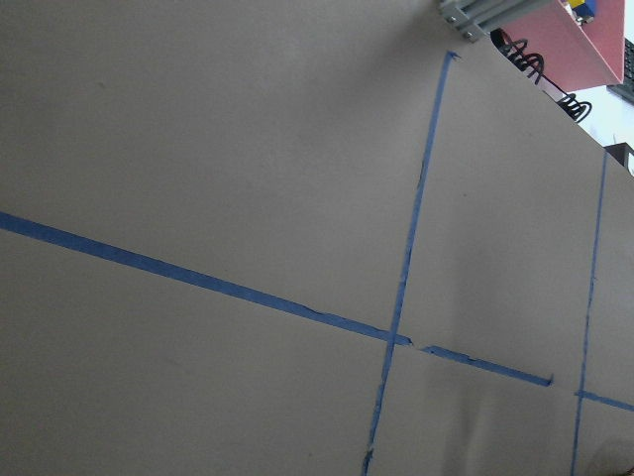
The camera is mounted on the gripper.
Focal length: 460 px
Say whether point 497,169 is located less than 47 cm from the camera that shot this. Nope.
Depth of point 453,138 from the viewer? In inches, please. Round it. Roughly 21 in.
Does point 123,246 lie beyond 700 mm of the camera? Nope.
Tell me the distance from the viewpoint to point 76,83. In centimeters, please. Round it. Roughly 31 cm.
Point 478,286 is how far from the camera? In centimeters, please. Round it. Roughly 55 cm.
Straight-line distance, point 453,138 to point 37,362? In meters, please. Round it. Roughly 0.46 m.
